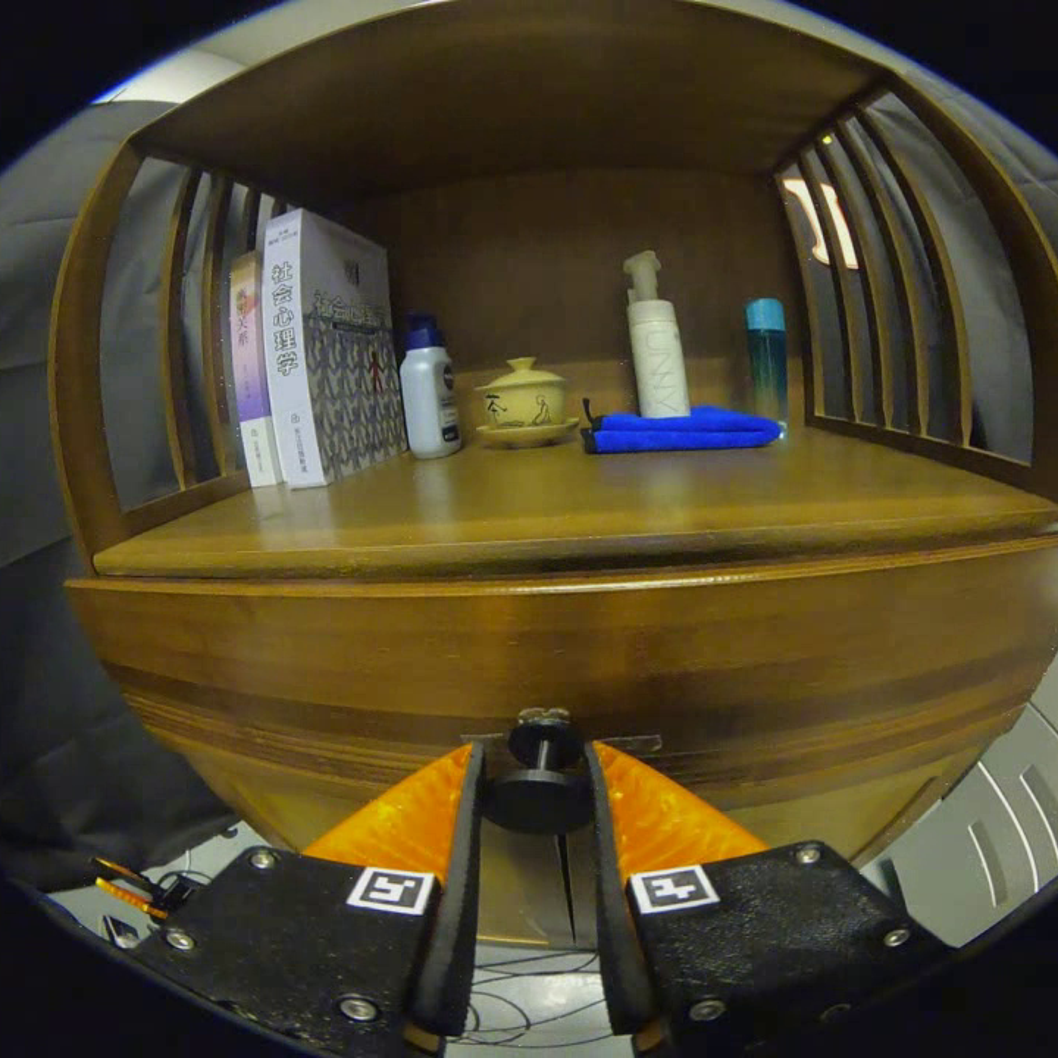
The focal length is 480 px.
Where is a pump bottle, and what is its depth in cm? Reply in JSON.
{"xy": [656, 346], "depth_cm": 36.2}
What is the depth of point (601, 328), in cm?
43.3
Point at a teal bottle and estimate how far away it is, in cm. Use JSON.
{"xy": [767, 362], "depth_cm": 34.8}
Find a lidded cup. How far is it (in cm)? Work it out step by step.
Pixel: (525, 401)
Edges: (481, 407), (565, 397)
Span in the image = √((565 - 481)² + (407 - 397)²) = 85 px
Real span ≈ 6.7 cm
Depth = focal length × real span / span in the image = 480 × 6.7 / 85 = 37.8 cm
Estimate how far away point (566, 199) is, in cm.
37.5
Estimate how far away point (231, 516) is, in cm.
25.3
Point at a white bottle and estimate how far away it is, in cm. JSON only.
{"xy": [426, 391], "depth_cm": 34.6}
